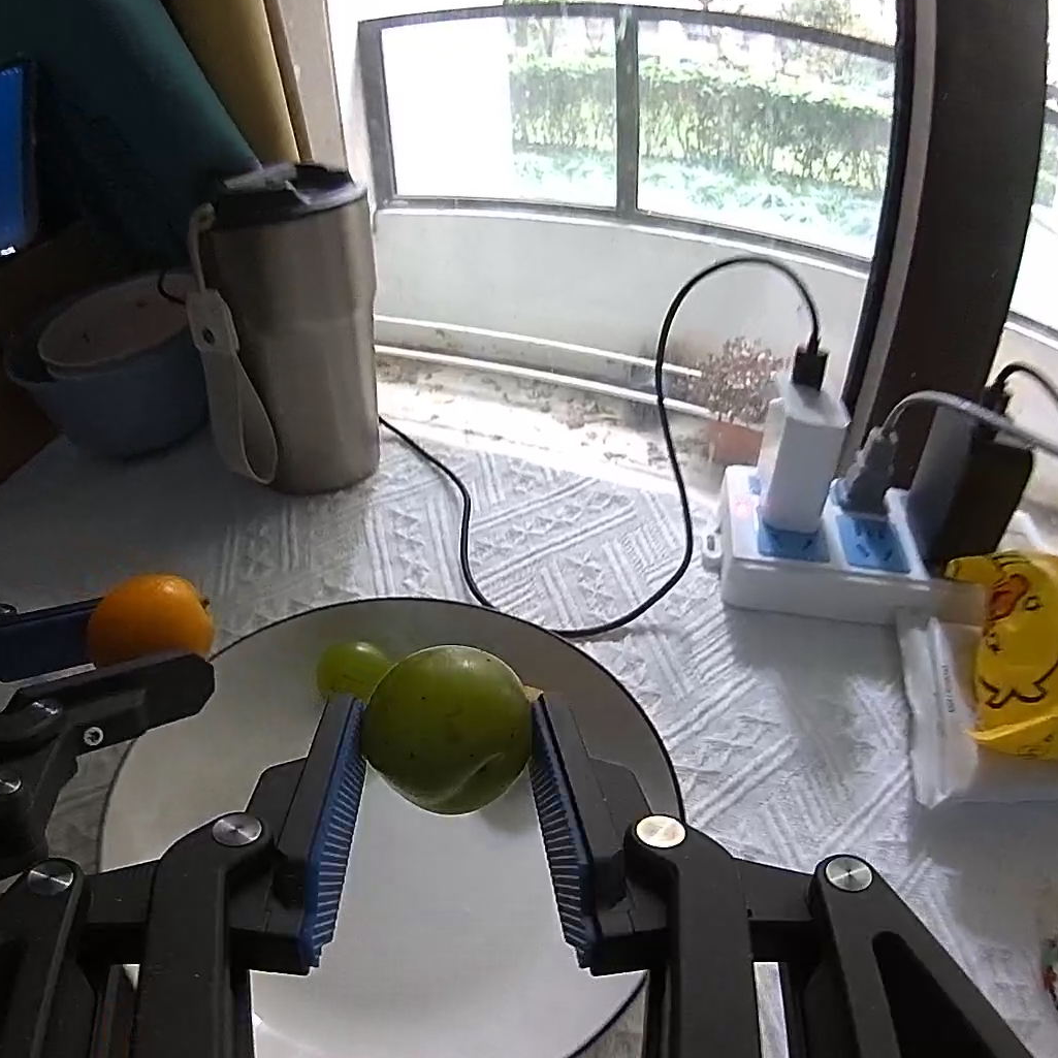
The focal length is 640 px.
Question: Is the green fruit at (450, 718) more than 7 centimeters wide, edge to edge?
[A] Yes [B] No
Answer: B

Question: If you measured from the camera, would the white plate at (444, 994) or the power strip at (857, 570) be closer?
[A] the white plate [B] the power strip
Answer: A

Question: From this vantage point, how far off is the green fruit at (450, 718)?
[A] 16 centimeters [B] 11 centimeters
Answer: B

